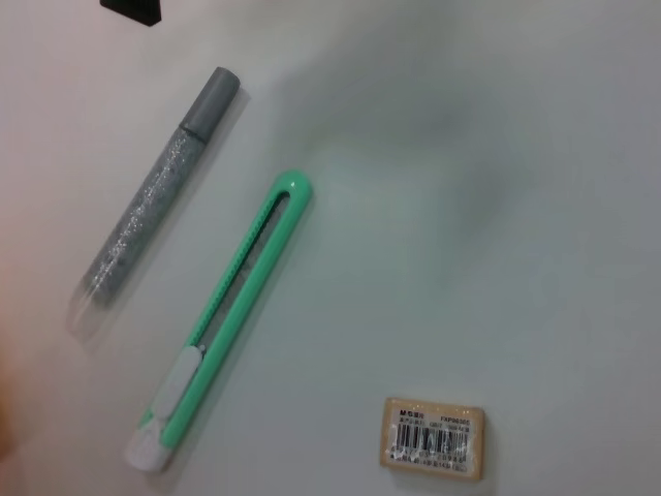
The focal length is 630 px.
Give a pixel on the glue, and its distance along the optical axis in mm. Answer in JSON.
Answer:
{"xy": [156, 217], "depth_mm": 277}

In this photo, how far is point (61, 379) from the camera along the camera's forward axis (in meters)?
0.276

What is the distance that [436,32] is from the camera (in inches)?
10.64

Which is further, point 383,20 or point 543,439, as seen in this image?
point 383,20

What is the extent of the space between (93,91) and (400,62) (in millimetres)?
159

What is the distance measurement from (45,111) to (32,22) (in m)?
0.063

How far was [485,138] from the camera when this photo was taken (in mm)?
249

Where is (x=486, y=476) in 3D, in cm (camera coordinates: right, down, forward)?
(5.4, 7.5, 21.1)

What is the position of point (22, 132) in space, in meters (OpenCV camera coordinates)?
(-0.157, -0.061, 0.330)

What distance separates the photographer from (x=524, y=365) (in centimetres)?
21.9

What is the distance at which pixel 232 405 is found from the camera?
0.247 m

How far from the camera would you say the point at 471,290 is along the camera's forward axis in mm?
232

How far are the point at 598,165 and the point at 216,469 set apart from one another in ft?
0.597

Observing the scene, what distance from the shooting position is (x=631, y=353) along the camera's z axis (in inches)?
8.24

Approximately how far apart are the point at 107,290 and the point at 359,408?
122mm

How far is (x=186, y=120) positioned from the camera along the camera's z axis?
28.4 cm

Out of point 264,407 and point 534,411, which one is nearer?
point 534,411
